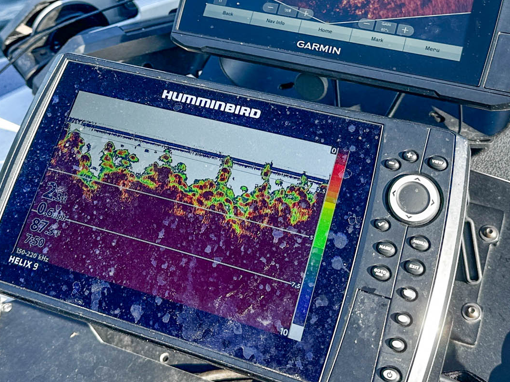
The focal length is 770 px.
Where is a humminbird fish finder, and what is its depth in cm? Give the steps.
Location: (233, 227)
Opposite edges: (5, 167), (448, 287)
Span in pixels = √((448 - 5)² + (287 - 167)²) = 459 px
True span ≈ 29.5 cm
Distance = focal length · true span / span in pixels = 770 · 29.5 / 459 = 49.5 cm
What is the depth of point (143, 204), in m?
0.515
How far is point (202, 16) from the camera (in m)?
0.601
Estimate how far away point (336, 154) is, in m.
0.499
